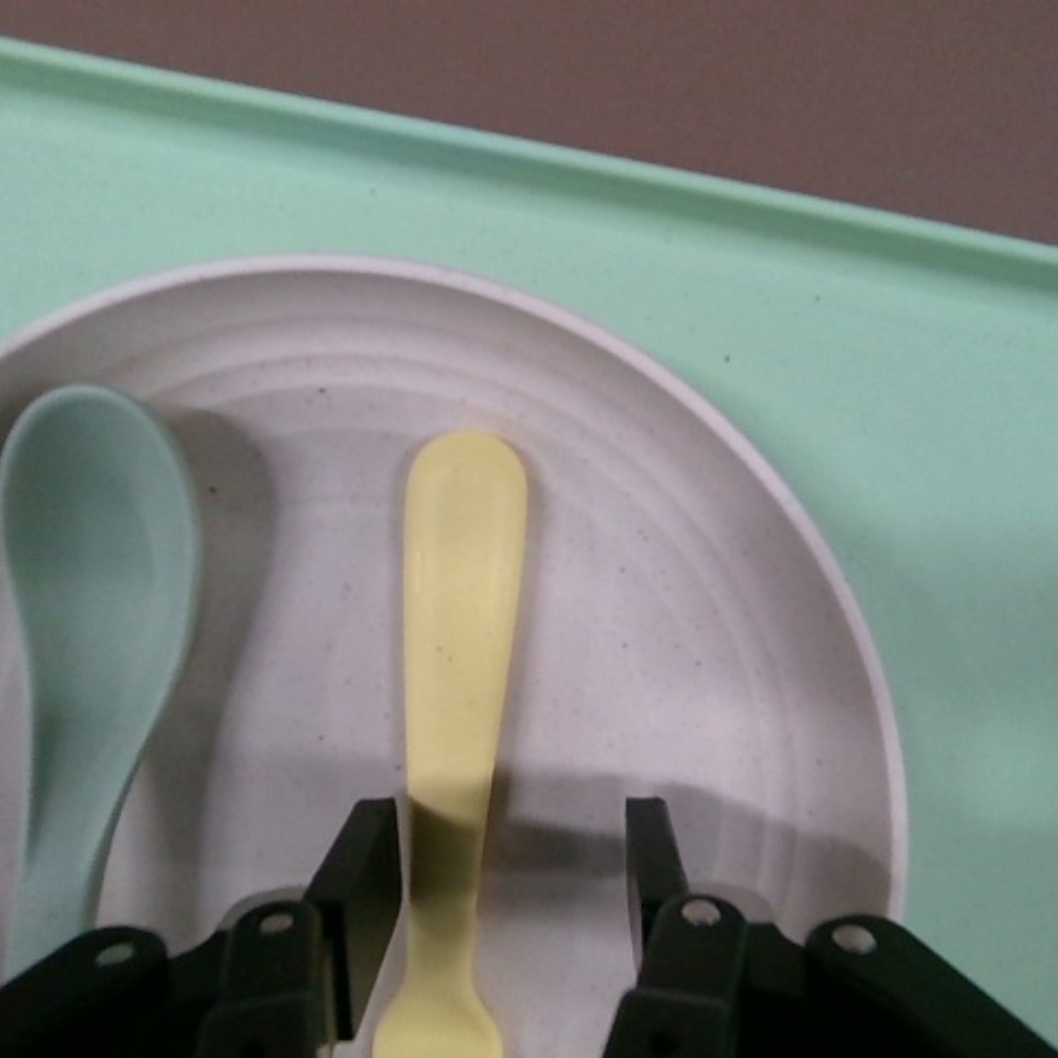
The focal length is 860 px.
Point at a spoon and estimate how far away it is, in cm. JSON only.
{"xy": [93, 494], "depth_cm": 14.8}
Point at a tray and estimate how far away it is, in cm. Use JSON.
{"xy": [1015, 428], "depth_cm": 16.3}
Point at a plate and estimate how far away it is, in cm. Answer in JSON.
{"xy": [697, 666], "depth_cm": 16.3}
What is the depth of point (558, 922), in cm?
16.6
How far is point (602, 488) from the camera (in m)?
0.159
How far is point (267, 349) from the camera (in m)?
0.153
